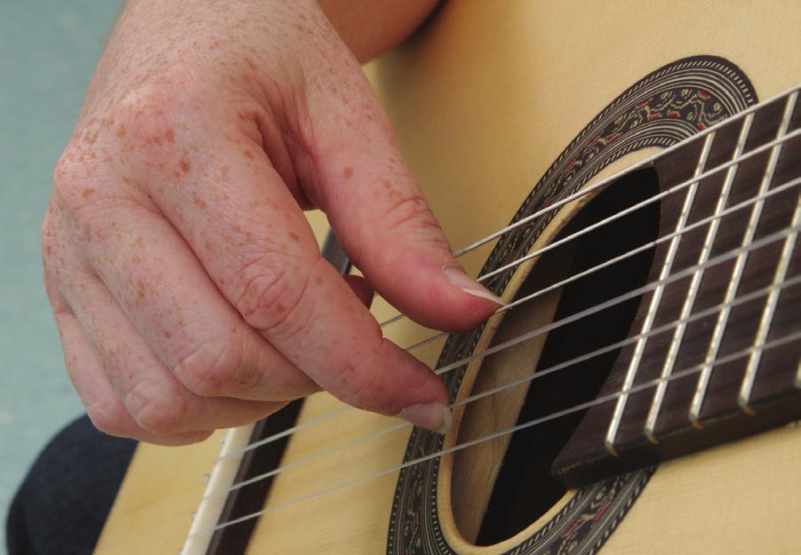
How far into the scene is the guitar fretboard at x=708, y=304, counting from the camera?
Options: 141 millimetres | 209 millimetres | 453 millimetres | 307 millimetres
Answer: 307 millimetres
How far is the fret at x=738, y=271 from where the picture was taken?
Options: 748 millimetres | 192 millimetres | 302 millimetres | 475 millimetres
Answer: 302 millimetres
